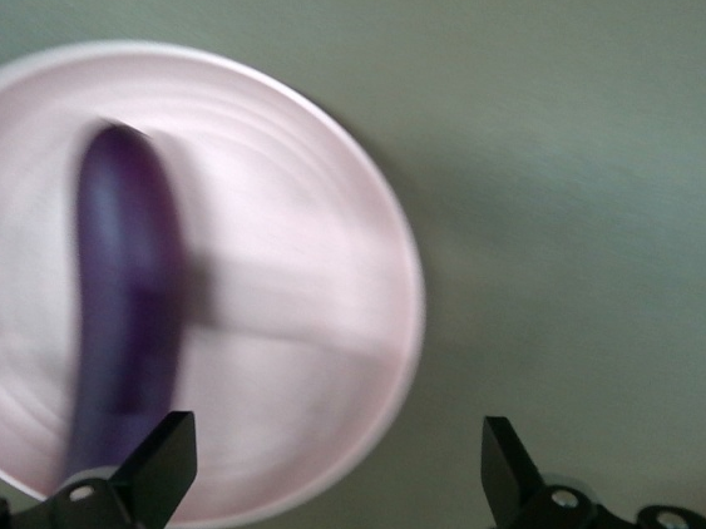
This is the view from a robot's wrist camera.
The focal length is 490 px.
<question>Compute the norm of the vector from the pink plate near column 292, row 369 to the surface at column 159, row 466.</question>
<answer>3.7 inches</answer>
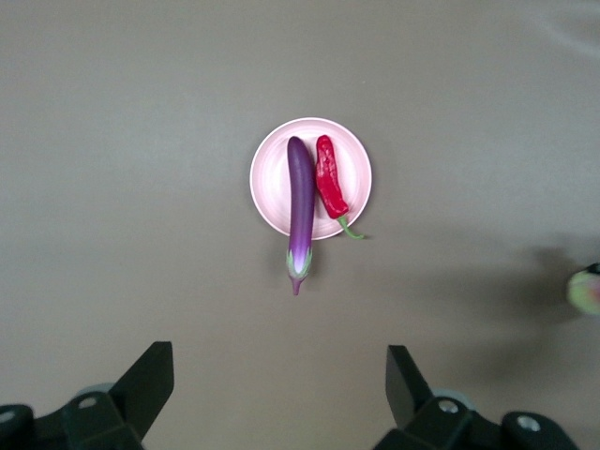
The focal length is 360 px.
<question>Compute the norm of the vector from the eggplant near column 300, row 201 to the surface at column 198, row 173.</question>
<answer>7.7 inches</answer>
